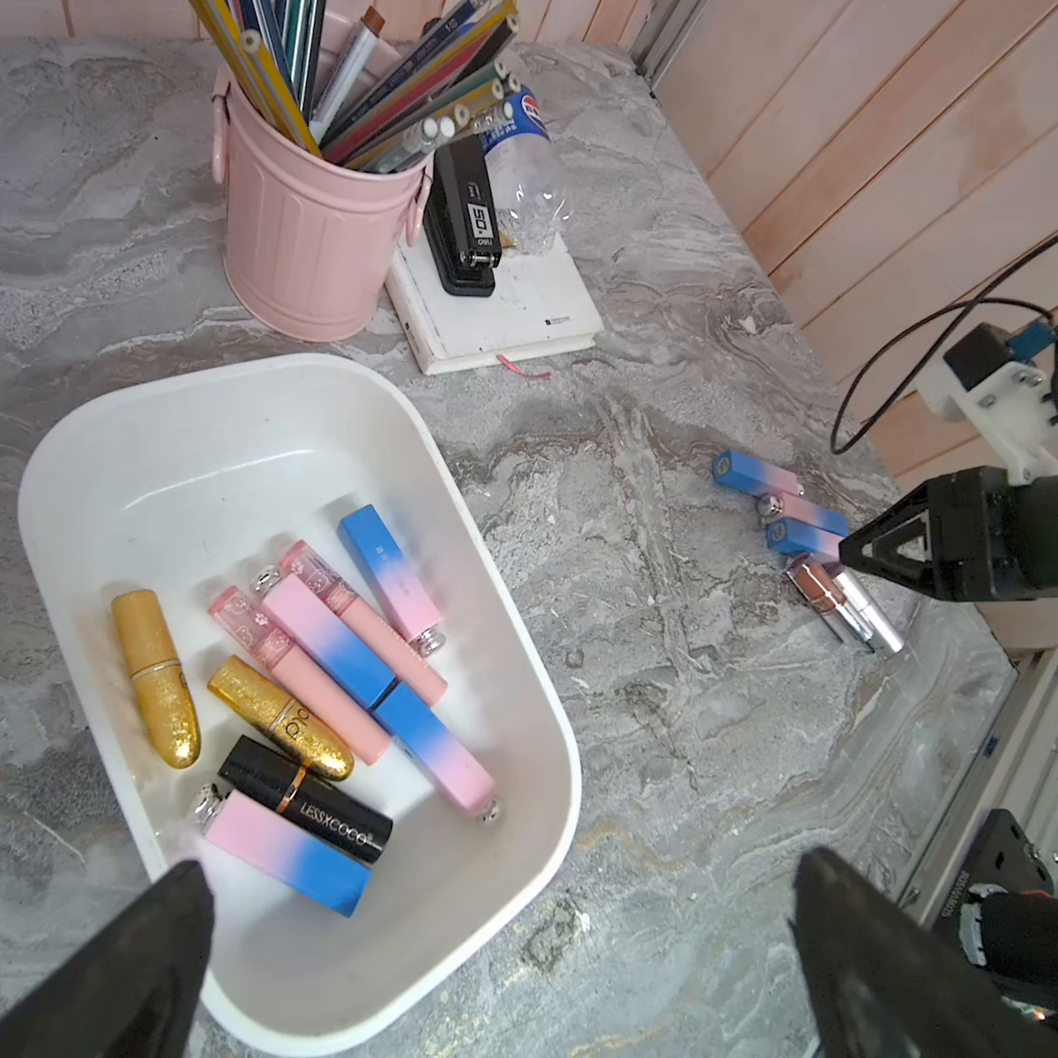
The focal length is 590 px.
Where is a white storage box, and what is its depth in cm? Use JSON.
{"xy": [175, 482], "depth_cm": 29.1}
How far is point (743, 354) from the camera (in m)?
0.533
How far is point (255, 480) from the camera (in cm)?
30.9
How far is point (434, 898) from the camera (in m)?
0.262
